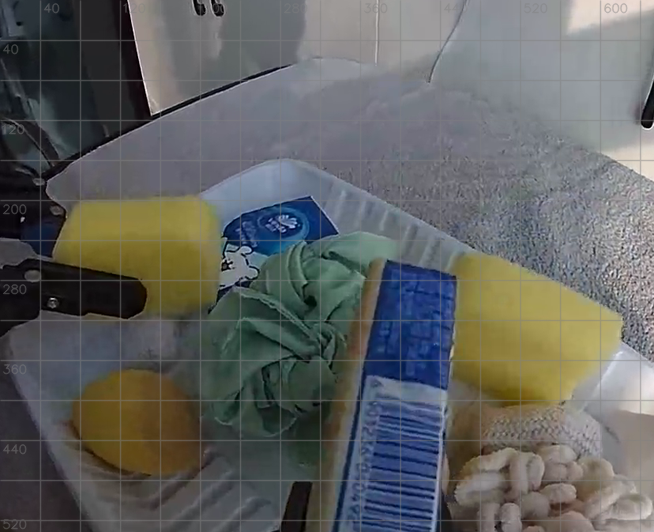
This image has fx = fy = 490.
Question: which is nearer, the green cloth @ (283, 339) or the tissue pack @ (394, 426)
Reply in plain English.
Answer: Of the green cloth @ (283, 339) and the tissue pack @ (394, 426), the camera is closer to the tissue pack.

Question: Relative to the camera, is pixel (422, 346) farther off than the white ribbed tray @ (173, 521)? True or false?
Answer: false

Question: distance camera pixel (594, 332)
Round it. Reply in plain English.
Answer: The camera depth at pixel (594, 332) is 14 cm.

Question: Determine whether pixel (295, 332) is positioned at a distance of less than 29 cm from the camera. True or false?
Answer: true

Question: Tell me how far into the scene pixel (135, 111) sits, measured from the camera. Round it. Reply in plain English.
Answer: The camera sees pixel (135, 111) at a depth of 123 cm.

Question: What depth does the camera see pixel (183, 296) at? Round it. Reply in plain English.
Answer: Pixel (183, 296) has a depth from the camera of 19 cm.

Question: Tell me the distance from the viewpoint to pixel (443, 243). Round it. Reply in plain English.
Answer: The range from the camera to pixel (443, 243) is 23 cm.

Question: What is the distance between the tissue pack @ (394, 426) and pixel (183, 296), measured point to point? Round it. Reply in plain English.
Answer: In the real scene, the tissue pack @ (394, 426) and pixel (183, 296) are separated by 12 cm, point to point.

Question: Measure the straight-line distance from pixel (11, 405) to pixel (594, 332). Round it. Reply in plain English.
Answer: Between pixel (11, 405) and pixel (594, 332), the distance is 26 cm.

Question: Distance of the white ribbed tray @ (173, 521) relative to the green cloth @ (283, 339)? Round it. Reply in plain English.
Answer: The estimated distance from the white ribbed tray @ (173, 521) to the green cloth @ (283, 339) is 8 cm.

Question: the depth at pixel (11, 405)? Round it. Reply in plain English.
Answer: The camera depth at pixel (11, 405) is 21 cm.

